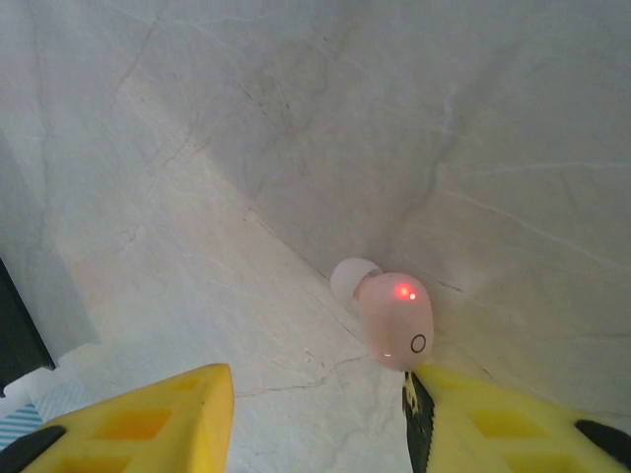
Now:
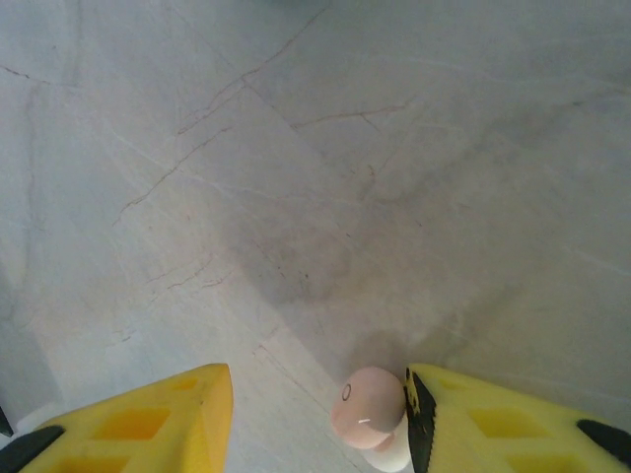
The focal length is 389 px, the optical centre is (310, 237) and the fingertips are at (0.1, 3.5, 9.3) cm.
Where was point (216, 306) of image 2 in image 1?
[207, 174]
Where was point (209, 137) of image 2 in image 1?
out of view
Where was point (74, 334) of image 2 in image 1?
[91, 247]
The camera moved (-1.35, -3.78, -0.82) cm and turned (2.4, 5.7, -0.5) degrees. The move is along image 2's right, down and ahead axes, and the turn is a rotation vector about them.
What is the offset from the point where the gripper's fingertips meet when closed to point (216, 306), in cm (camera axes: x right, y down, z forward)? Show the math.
Same point in image 1: (207, 174)
Lens distortion: small
Corrected for the turn = (207, 174) rotated by (-2.4, -5.7, 0.5) degrees = (166, 188)
Parallax in y = 188 - 306 = -118 px
Pixels from centre = 188 - 237 = -49 px
Depth = (focal length * move down - pixels from centre * move ahead) / parallax = (389 * (-3.78) - (-49) * (-0.82)) / (-118) = (-1470.42 - 40.18) / (-118) = -1510.6 / (-118) = 12.8 cm
Right of the camera = (x - centre x) * depth / focal length = (216 - 310) * 12.8 / 389 = -3.1 cm
Down from the camera = (y - centre y) * depth / focal length = (306 - 237) * 12.8 / 389 = 2.3 cm
From the fingertips = (right, down, depth) - fingertips = (-3.1, 2.3, 12.8) - (0.1, 3.5, 9.3) = (-3.2, -1.2, 3.5) cm
Between the fingers? no
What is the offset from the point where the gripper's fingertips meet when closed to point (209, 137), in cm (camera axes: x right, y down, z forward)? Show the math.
Same point in image 1: out of view, so can't triangulate
Depth: about 10.5 cm
Right of the camera = (x - centre x) * depth / focal length = (209 - 310) * 10.5 / 389 = -2.7 cm
Down from the camera = (y - centre y) * depth / focal length = (137 - 237) * 10.5 / 389 = -2.7 cm
From the fingertips = (right, down, depth) - fingertips = (-2.7, -2.7, 10.5) - (0.1, 3.5, 9.3) = (-2.8, -6.2, 1.2) cm
Between the fingers? no
